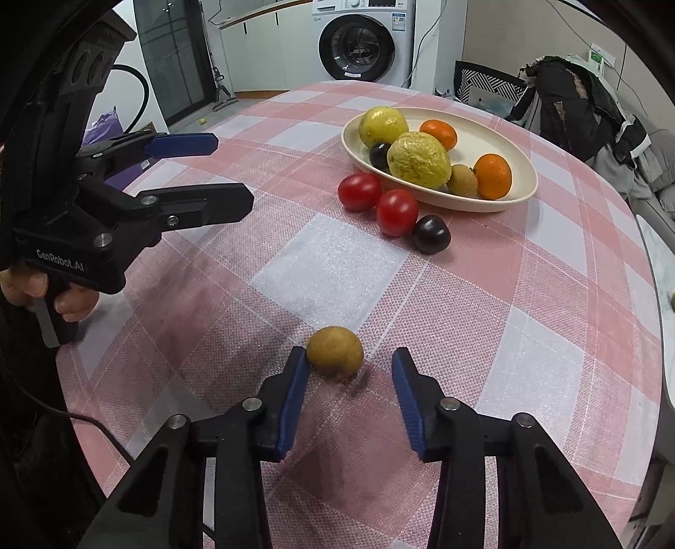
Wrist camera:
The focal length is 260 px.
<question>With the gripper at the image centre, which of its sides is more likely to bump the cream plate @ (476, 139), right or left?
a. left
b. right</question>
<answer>b</answer>
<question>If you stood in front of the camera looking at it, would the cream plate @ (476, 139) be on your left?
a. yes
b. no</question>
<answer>a</answer>
